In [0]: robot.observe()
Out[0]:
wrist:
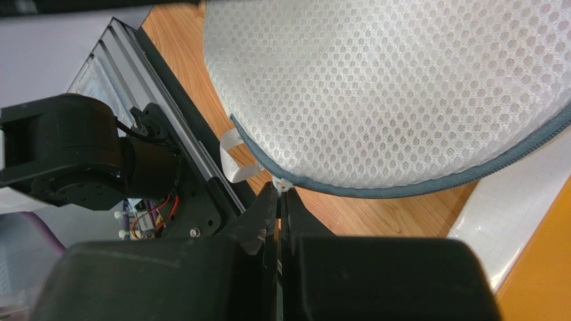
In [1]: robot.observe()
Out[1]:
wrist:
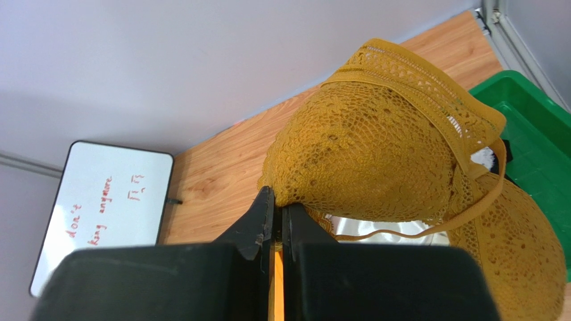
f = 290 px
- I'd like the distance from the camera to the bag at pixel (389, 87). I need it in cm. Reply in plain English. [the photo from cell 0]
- Maybe 12 cm.
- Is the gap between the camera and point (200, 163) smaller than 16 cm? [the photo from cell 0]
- nope
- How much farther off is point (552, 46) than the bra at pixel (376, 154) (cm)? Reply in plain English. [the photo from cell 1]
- Around 29 cm deeper.
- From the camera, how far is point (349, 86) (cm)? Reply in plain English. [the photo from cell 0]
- That's 12 cm.
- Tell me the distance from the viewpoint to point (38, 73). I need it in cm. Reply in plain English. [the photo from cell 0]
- Looks like 47 cm.
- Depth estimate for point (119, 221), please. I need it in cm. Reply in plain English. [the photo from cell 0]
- It's about 37 cm away.
